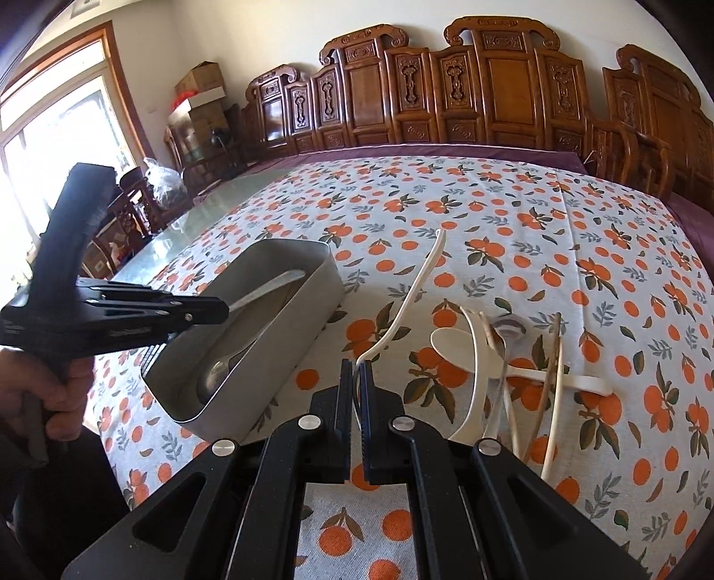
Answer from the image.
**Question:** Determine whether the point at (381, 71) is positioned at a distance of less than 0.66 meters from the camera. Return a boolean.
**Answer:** false

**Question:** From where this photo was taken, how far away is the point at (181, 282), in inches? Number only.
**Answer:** 16.3

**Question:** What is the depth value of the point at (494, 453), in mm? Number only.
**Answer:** 62

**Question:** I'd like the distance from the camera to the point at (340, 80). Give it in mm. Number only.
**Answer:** 1117

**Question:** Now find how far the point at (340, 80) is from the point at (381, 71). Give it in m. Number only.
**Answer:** 0.254

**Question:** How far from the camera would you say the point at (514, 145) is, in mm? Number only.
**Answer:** 878

